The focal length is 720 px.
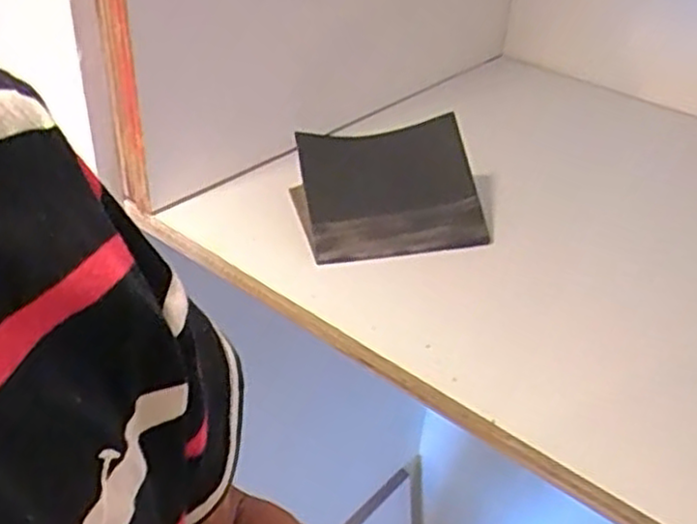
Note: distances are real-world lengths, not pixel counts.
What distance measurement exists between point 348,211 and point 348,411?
1.908 ft

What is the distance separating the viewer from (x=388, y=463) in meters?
1.332

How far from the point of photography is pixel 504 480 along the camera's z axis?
4.750ft

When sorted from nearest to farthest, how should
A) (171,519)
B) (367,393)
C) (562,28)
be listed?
(171,519)
(562,28)
(367,393)

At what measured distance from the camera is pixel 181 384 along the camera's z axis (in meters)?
0.238

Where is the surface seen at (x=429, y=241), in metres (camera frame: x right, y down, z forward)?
(0.063, -0.016, 0.561)

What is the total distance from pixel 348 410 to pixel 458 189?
585 millimetres

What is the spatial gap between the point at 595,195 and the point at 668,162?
0.240 meters

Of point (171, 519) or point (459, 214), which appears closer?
point (171, 519)

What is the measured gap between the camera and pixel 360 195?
56.5 centimetres

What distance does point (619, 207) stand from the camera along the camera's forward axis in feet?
3.606

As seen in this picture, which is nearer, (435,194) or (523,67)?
(435,194)

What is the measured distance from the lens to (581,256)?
49.52 inches

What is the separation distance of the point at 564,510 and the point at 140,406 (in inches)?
51.41

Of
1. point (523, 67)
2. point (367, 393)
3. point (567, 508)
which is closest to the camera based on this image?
point (523, 67)

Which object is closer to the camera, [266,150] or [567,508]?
[266,150]

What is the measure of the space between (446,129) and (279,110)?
5.31 inches

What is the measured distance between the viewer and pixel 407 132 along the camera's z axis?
59.6 centimetres

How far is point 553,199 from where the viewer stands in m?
1.279

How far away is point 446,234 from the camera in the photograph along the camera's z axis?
564mm

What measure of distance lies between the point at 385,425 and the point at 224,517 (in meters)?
0.905

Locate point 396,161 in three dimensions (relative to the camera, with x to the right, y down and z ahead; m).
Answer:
(0.038, -0.080, 0.578)

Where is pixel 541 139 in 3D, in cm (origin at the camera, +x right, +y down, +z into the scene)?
(30.0, -19.0, 112.9)
